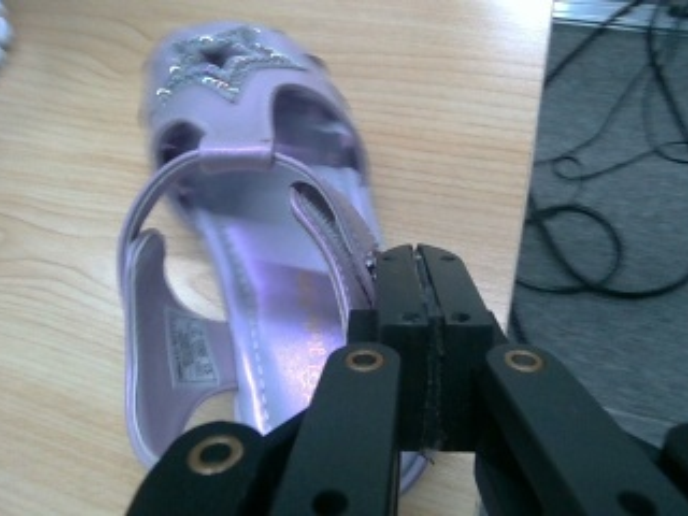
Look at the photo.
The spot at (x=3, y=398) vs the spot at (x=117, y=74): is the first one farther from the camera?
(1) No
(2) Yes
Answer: (1) No
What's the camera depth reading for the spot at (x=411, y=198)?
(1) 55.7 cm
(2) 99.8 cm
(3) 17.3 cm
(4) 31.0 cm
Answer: (3) 17.3 cm
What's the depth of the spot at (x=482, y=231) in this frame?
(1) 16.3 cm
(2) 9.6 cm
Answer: (1) 16.3 cm
